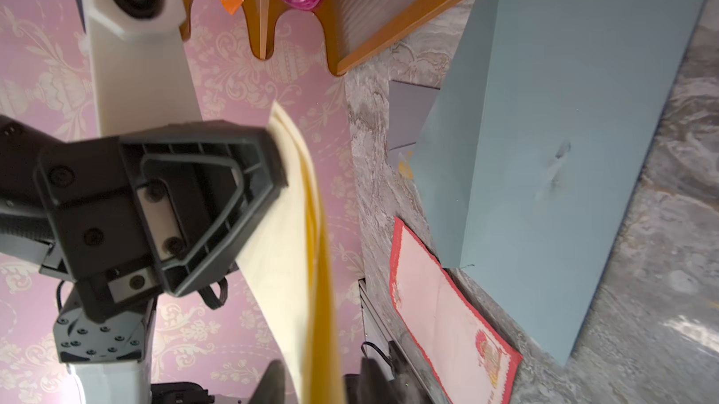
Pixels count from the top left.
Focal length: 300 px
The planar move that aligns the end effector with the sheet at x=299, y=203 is 6 millimeters to the left and 52 millimeters up.
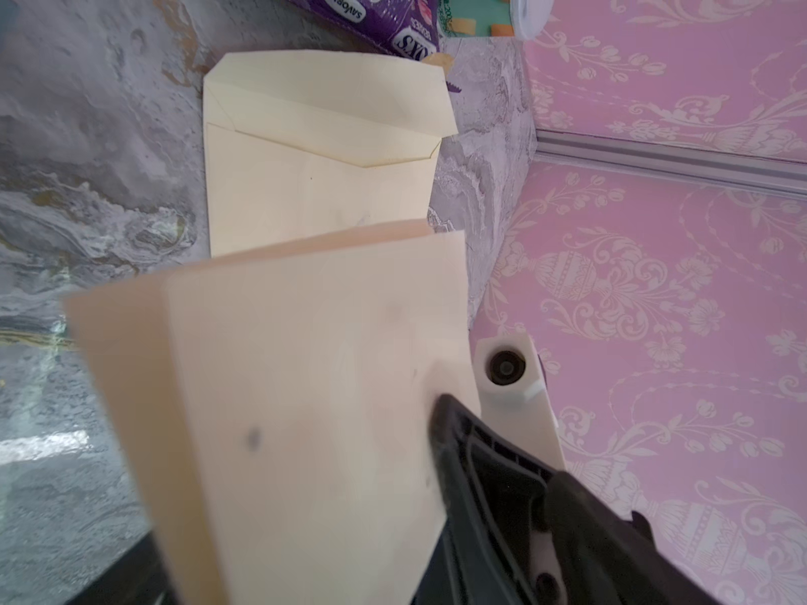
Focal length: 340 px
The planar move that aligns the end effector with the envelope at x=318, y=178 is 45 millimeters to the left and 55 millimeters up.
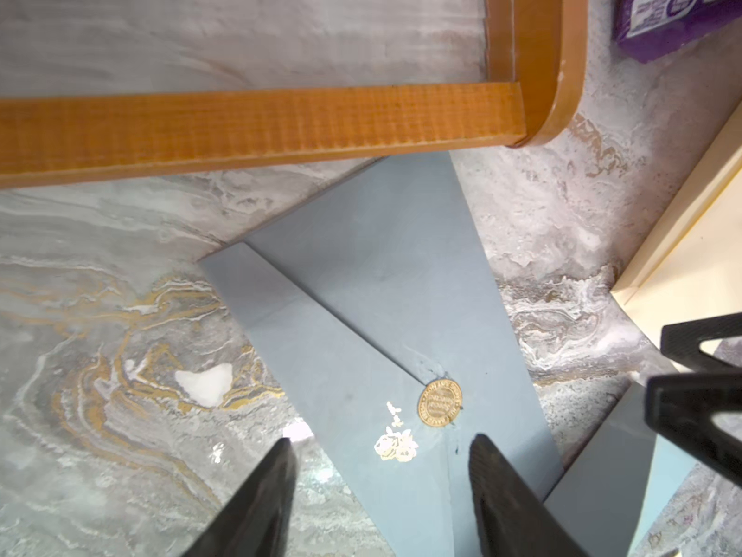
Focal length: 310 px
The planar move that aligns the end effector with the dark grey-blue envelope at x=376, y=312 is 3 millimeters to the left and 8 millimeters up.
